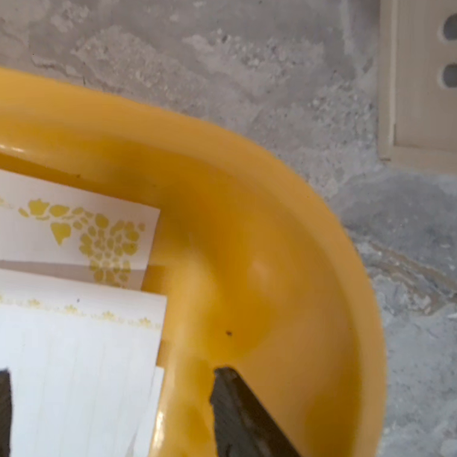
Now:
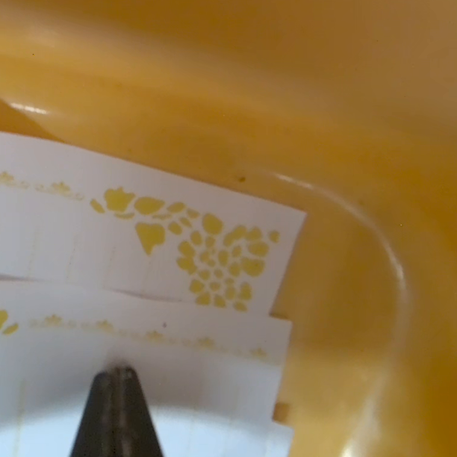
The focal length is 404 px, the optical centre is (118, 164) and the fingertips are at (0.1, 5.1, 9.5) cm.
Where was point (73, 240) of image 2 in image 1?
[7, 235]
